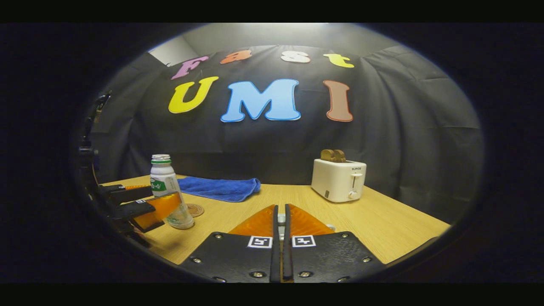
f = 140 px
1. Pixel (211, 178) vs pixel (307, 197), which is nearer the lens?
pixel (307, 197)
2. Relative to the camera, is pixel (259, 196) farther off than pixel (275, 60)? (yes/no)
No
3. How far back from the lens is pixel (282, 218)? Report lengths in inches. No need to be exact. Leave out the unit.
4
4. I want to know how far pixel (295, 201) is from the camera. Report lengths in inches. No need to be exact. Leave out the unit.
17
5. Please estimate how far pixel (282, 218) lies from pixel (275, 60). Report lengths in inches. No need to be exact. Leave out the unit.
37
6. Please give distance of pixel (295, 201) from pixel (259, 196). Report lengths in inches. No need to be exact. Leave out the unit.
5
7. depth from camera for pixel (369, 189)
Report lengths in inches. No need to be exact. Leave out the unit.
20
